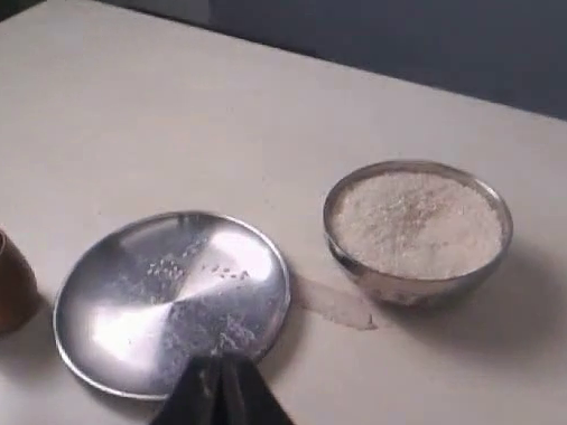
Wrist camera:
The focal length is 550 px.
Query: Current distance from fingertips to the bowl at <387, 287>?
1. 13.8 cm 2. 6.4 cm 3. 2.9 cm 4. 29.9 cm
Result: 4.
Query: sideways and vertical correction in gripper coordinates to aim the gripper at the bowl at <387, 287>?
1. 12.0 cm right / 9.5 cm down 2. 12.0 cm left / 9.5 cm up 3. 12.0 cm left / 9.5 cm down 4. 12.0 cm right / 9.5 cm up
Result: 1.
